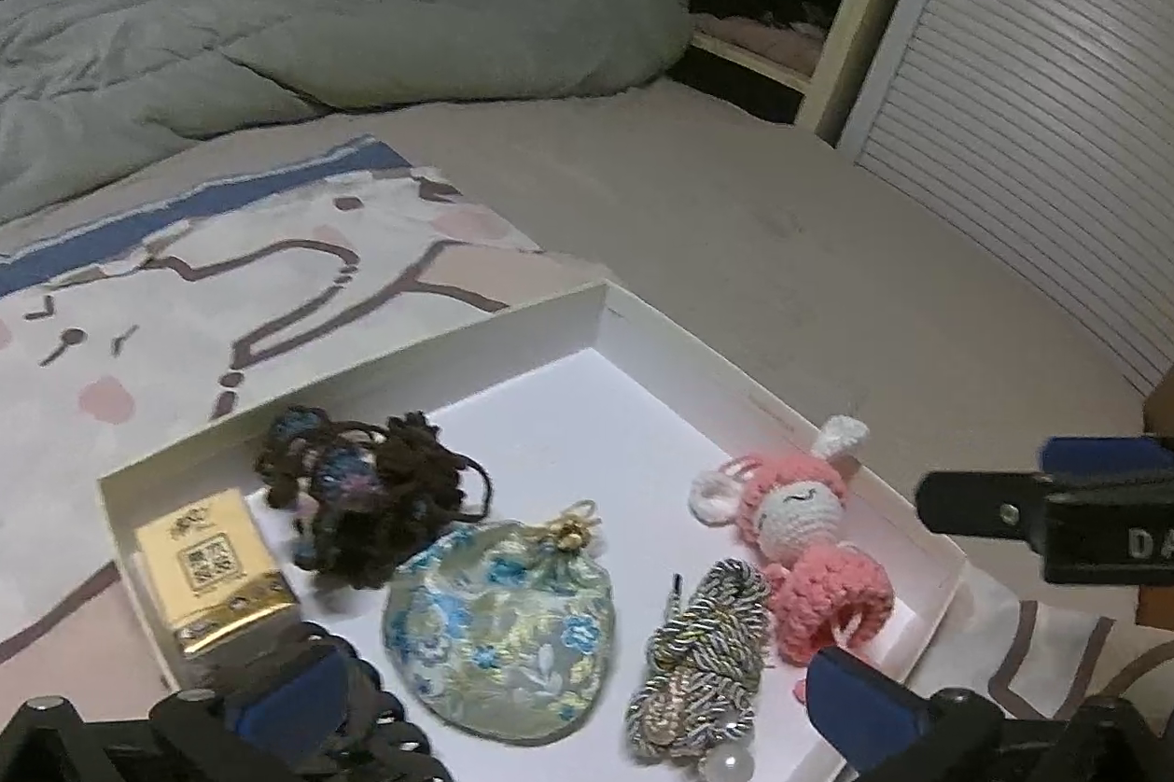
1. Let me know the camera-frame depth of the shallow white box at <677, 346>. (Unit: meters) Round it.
Close to 0.40m.
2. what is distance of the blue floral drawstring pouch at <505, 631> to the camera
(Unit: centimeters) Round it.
It's 26cm away.
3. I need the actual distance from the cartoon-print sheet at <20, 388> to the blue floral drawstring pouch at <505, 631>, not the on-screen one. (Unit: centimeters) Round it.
Just about 33cm.
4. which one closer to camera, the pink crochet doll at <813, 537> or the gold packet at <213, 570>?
The gold packet is nearer the lens.
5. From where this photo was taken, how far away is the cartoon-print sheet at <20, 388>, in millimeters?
Estimated at 311mm.
